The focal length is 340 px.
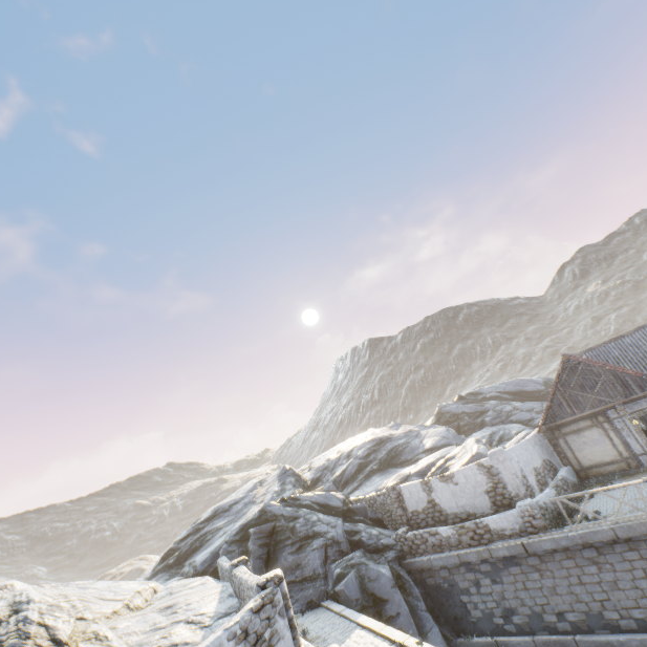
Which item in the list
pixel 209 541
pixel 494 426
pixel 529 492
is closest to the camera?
pixel 529 492

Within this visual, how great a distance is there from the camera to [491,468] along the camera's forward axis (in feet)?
50.3

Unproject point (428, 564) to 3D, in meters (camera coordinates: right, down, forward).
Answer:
(4.85, 11.23, 15.54)

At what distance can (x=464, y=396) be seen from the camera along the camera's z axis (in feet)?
127

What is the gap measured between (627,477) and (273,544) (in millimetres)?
17448

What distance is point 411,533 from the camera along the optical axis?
1663 centimetres

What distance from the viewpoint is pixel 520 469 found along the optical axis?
1540 centimetres

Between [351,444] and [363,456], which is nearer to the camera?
[363,456]

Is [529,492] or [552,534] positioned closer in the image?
[552,534]

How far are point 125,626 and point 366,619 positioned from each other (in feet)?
29.0

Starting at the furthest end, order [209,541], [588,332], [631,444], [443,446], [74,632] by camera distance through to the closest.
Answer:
[588,332] → [443,446] → [209,541] → [631,444] → [74,632]

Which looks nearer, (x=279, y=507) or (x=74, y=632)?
(x=74, y=632)

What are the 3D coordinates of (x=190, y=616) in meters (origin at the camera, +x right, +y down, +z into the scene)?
(-4.76, 10.49, 12.00)

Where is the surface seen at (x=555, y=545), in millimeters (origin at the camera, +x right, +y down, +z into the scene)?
(8702, 8397, 12596)

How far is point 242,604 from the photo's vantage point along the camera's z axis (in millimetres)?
12021

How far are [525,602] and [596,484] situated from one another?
22.8ft

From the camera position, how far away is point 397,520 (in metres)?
18.0

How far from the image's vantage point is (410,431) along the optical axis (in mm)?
32966

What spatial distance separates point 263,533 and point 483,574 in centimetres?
1056

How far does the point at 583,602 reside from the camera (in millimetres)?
11886

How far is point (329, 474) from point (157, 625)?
1850 centimetres

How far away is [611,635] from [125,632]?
54.4 feet

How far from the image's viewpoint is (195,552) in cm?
2311
